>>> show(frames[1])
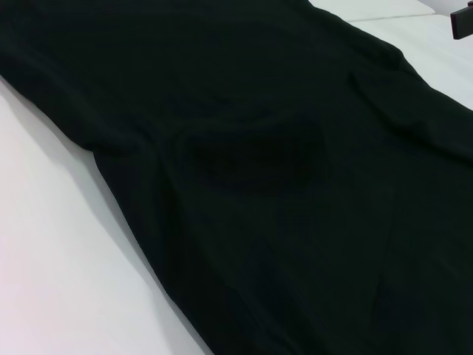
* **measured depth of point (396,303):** 27 cm
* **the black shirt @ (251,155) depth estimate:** 34 cm
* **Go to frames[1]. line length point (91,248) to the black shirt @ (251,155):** 14 cm
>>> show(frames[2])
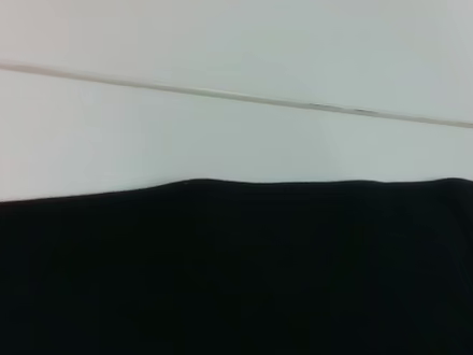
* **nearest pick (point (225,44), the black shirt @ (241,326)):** the black shirt @ (241,326)
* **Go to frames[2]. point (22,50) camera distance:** 27 cm
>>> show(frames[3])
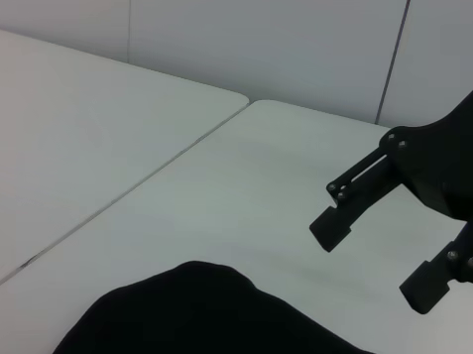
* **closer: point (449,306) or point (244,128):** point (449,306)
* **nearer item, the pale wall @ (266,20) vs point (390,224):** point (390,224)
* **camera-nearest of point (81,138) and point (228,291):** point (228,291)
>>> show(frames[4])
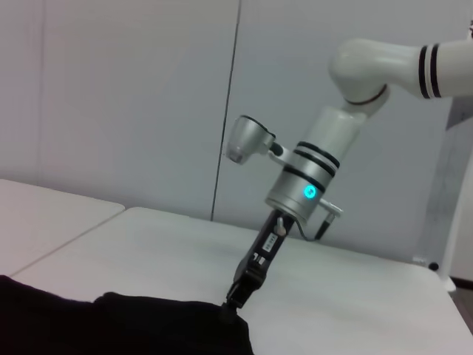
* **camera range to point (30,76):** 87 cm
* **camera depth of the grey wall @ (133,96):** 85 cm
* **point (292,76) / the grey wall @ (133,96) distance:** 30 cm
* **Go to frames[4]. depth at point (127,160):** 88 cm
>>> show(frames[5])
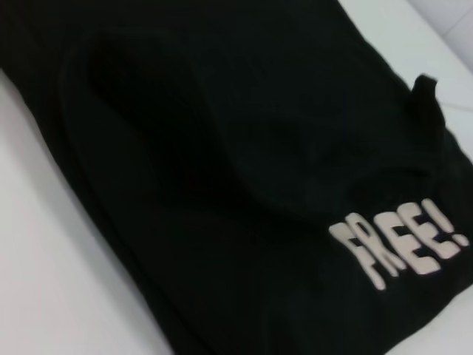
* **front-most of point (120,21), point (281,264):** point (281,264)
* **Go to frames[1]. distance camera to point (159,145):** 32 cm
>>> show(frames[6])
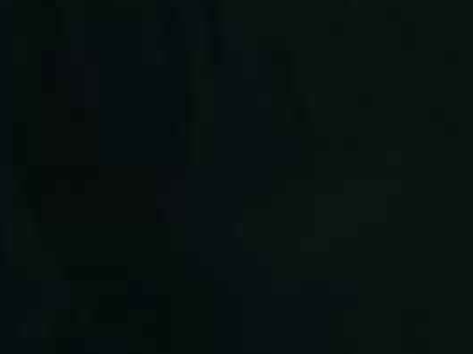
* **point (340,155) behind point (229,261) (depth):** 5 cm
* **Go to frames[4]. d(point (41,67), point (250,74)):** 40 cm
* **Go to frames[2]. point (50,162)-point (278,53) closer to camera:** point (50,162)
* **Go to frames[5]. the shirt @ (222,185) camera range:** 27 cm
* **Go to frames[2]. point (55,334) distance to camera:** 20 cm
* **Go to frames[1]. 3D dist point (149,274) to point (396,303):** 15 cm
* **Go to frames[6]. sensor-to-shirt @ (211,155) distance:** 28 cm
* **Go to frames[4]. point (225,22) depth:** 79 cm
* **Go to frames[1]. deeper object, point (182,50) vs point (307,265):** point (182,50)
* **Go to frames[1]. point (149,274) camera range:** 25 cm
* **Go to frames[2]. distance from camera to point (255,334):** 24 cm
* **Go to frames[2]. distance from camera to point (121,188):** 25 cm
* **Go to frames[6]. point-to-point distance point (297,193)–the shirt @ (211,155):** 3 cm
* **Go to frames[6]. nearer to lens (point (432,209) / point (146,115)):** point (146,115)
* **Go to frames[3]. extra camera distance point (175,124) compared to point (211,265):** 24 cm
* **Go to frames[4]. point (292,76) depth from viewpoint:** 79 cm
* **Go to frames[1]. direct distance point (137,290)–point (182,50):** 27 cm
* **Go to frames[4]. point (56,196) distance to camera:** 87 cm
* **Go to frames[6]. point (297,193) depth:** 30 cm
